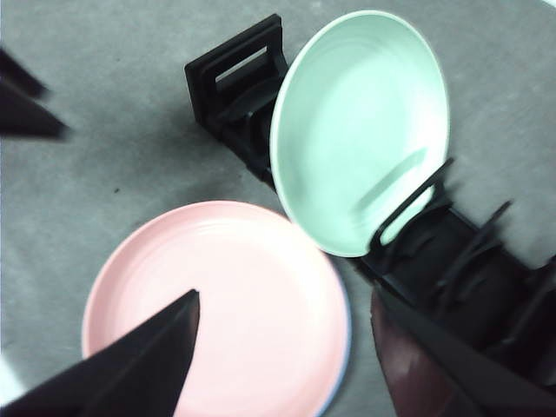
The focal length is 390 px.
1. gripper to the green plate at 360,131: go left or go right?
Right
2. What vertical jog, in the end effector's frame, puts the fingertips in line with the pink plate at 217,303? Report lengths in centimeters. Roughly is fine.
Down: 13 cm
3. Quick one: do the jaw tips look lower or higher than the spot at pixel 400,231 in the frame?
Lower
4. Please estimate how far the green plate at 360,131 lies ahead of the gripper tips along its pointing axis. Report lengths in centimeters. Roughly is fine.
Approx. 25 cm
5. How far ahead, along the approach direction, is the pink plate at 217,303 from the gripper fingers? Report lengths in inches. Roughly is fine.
Approx. 7 in
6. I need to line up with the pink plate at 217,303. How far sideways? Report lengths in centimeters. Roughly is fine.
Left: 6 cm
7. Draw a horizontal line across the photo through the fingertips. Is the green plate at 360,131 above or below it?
Above
